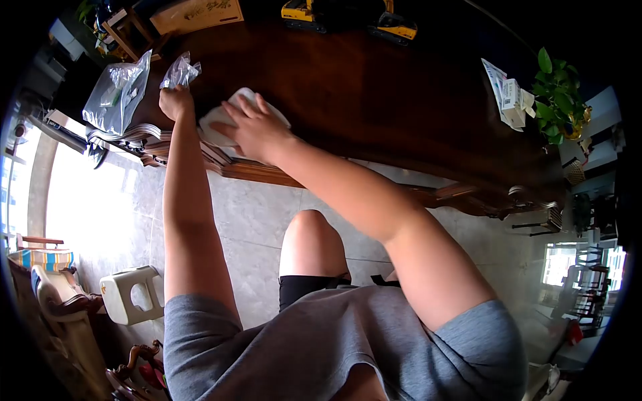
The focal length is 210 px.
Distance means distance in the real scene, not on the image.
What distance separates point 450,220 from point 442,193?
38.4 cm

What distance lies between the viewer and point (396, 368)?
14.5 cm

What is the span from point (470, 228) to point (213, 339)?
1230 mm

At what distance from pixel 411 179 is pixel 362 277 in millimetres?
470

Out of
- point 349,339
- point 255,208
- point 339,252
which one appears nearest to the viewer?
point 349,339

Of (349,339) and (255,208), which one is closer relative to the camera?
(349,339)

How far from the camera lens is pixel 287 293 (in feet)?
1.789

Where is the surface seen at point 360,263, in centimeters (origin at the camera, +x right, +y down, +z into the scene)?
(18.5, 28.2, 84.9)

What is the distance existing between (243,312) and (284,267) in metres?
0.478

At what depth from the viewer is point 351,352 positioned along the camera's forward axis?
16.4cm

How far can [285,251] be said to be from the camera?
1.888 feet

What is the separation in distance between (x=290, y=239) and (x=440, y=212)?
769 millimetres

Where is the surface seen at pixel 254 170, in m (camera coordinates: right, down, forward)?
(-0.230, -0.104, 0.722)

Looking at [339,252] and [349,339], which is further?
[339,252]

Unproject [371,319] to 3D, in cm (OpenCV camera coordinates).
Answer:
(7.2, 16.1, 23.3)

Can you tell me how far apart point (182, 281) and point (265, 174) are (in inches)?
22.40

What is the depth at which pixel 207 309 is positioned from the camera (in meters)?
0.179

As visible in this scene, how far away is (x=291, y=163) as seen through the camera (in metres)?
0.316

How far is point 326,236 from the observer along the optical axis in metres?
0.577

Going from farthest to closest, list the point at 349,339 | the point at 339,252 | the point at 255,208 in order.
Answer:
1. the point at 255,208
2. the point at 339,252
3. the point at 349,339

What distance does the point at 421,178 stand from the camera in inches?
30.00

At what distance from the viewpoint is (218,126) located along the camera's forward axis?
351 mm
